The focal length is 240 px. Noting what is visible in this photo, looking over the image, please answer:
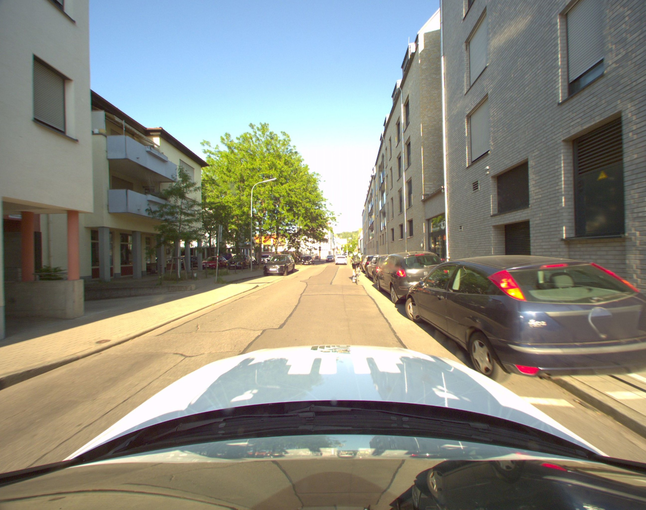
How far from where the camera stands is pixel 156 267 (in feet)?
59.3

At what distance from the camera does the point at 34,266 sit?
20.1 feet

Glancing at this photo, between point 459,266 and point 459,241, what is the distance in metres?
7.35

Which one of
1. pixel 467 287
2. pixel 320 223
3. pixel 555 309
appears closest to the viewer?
pixel 555 309

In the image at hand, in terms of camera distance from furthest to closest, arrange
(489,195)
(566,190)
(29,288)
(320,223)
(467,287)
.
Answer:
(320,223) → (489,195) → (29,288) → (566,190) → (467,287)

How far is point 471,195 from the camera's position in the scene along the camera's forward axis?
9.31 m

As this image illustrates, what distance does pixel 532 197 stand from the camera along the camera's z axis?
6326 mm

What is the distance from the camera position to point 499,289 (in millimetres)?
2844

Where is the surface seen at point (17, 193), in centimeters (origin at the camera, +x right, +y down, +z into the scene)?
(-618, -118, 481)

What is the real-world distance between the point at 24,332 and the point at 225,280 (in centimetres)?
1007

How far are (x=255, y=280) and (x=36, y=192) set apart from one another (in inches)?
456

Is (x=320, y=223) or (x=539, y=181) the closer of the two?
(x=539, y=181)

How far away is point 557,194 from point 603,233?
4.11ft

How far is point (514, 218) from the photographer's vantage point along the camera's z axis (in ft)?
23.0

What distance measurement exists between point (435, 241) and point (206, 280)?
1417 centimetres

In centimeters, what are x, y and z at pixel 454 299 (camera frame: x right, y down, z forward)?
(191, 68, 363)

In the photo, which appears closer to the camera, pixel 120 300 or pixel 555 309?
pixel 555 309

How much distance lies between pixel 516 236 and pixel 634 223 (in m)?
3.54

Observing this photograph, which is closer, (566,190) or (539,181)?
(566,190)

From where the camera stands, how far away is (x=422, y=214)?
14.7 metres

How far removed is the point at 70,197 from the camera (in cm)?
580

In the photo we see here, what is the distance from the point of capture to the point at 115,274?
14333mm

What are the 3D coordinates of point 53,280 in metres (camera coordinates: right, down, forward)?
(-6.85, 0.67, 6.04)
